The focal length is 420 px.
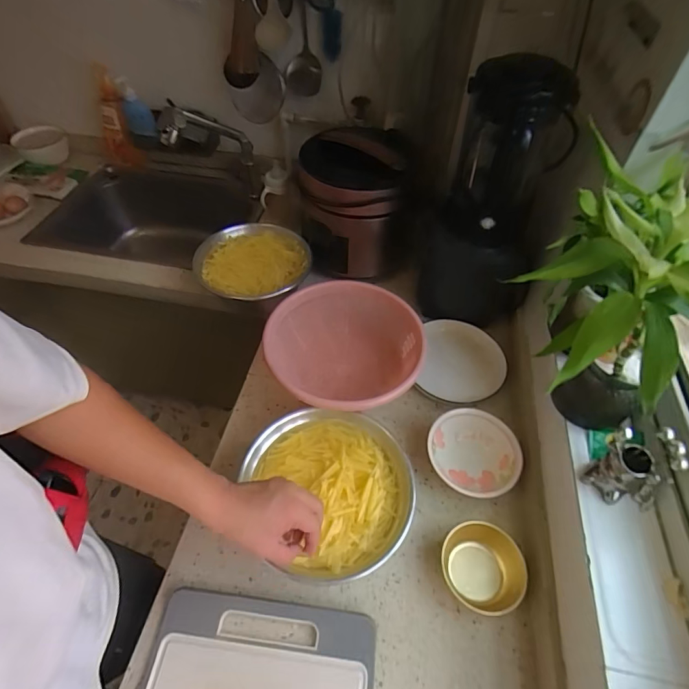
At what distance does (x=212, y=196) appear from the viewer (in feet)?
4.177

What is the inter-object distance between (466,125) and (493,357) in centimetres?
45.8

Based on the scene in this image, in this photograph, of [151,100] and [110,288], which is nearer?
[110,288]

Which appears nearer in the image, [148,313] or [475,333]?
[475,333]

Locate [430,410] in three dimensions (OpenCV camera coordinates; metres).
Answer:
(0.164, 0.126, 0.787)

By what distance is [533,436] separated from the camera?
70.6 centimetres

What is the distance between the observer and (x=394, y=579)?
0.608 m

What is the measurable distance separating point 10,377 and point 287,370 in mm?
511

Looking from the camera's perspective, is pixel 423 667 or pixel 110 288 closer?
pixel 423 667

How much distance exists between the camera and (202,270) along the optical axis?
0.883 metres

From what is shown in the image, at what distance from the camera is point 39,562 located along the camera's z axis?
32.3cm

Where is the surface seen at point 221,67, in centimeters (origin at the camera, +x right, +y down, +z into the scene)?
(-29.0, -65.2, 98.0)

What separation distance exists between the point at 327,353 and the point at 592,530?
52.5cm

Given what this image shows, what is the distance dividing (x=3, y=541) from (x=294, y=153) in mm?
1116

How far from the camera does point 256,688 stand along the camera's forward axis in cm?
52.5

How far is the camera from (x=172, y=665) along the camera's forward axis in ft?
1.750

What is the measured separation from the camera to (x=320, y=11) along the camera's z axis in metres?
0.885

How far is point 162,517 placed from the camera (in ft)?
4.470

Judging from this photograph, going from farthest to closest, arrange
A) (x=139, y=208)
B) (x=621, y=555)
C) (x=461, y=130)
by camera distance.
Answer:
(x=139, y=208)
(x=461, y=130)
(x=621, y=555)

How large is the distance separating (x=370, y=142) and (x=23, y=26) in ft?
3.045

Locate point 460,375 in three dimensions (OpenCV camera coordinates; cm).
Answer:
(25.9, 7.0, 93.4)

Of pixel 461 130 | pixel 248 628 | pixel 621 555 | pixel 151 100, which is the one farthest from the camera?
pixel 151 100

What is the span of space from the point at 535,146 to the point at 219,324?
0.754 metres
